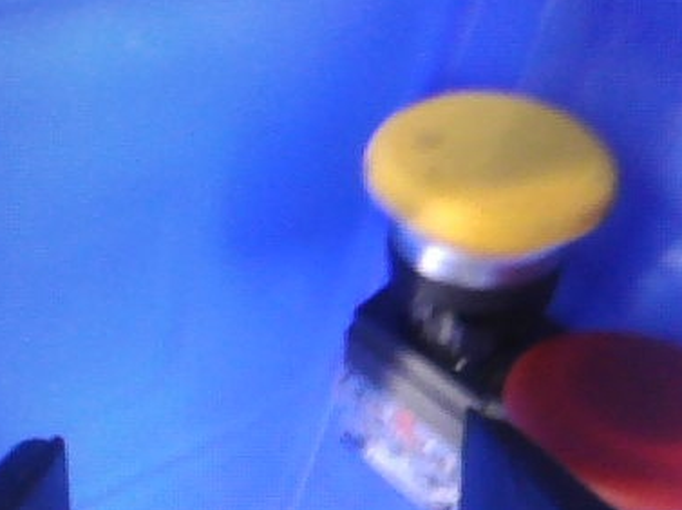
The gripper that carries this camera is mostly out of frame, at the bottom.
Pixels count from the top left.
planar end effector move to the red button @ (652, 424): right: 55 millimetres, up: 2 millimetres
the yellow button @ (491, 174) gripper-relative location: right: 33 millimetres, up: 35 millimetres, forward: 32 millimetres
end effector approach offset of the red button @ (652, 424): 15 millimetres
